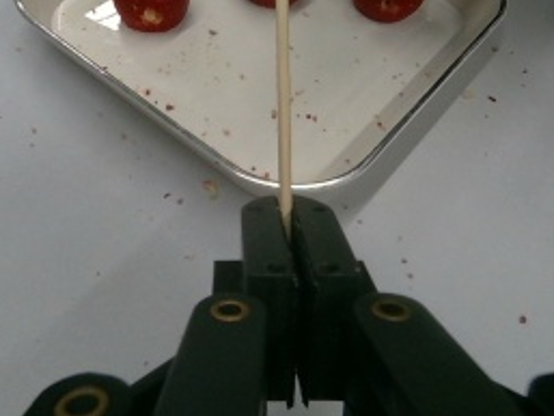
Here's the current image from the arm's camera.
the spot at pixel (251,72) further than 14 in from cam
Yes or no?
No.
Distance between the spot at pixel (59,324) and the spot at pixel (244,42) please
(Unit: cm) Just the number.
12.4
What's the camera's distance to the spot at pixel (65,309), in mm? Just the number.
125
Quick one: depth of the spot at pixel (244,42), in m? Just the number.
0.184
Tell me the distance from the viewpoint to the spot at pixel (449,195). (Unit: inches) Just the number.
6.4
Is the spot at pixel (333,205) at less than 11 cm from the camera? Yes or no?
No.
